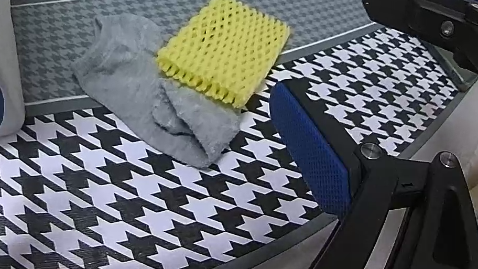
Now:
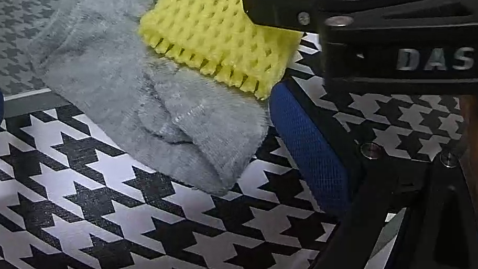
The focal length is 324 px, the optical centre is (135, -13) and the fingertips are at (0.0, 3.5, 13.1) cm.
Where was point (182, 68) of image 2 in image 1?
[183, 86]
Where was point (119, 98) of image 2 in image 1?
[138, 104]
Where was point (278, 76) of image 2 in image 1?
[249, 94]
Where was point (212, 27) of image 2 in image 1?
[206, 60]
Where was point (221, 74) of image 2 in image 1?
[210, 90]
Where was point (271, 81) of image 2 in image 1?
[244, 96]
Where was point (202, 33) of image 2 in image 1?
[199, 63]
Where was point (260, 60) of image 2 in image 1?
[237, 82]
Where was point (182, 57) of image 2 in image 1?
[184, 78]
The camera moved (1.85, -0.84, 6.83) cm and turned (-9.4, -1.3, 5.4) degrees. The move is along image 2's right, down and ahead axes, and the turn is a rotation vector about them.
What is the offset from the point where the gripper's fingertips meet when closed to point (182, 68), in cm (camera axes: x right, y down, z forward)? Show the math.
Match in image 1: (183, 86)
Lens distortion: small
Corrected for the turn = (183, 86) rotated by (9.4, 1.3, -5.4) degrees = (195, 25)
Shift in y = 25 - 68 = -43 px
Pixels from centre = 25 - (-13) = 38 px
Depth = (focal length * move down - pixels from centre * move ahead) / shift = (324 * (-0.84) - 38 * 6.83) / (-43) = (-272.16 - 259.54) / (-43) = -531.7 / (-43) = 12.4 cm
Right of the camera = (x - centre x) * depth / focal length = (182 - 135) * 12.4 / 324 = 1.8 cm
Down from the camera = (y - centre y) * depth / focal length = (68 - (-13)) * 12.4 / 324 = 3.1 cm
From the fingertips = (right, down, depth) - fingertips = (1.8, 3.1, 12.4) - (0.0, 3.5, 13.1) = (1.8, -0.4, -0.7) cm
Would the fingertips close on that exact spot? yes
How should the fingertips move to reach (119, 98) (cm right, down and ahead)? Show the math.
Match in image 1: (138, 104)
Lens distortion: small
Corrected for the turn = (138, 104) rotated by (9.4, 1.3, -5.4) degrees = (153, 46)
Shift in y = 46 - 98 = -52 px
Pixels from centre = 46 - (-13) = 59 px
Depth = (focal length * move down - pixels from centre * move ahead) / shift = (324 * (-0.84) - 59 * 6.83) / (-52) = (-272.16 - 402.97) / (-52) = -675.13 / (-52) = 13.0 cm
Right of the camera ≈ -0.7 cm
Down from the camera ≈ 4.7 cm
From the fingertips = (right, down, depth) - fingertips = (-0.7, 4.7, 13.0) - (0.0, 3.5, 13.1) = (-0.7, 1.2, -0.1) cm
Would the fingertips close on that exact spot? maybe
